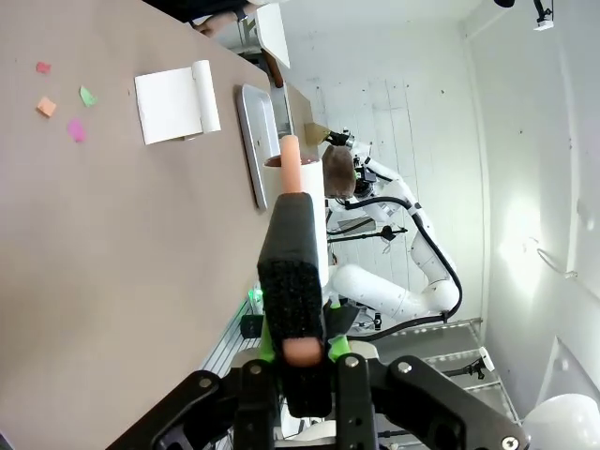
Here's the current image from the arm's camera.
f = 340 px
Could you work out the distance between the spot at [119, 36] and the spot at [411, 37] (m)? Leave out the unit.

3.92

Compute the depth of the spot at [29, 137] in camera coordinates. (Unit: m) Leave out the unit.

0.23

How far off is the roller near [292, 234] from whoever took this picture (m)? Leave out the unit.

0.11

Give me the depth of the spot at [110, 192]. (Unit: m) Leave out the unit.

0.35

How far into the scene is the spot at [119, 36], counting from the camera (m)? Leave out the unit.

0.35

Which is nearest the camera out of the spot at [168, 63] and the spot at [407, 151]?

spot at [168, 63]

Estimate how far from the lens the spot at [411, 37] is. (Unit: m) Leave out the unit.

3.31

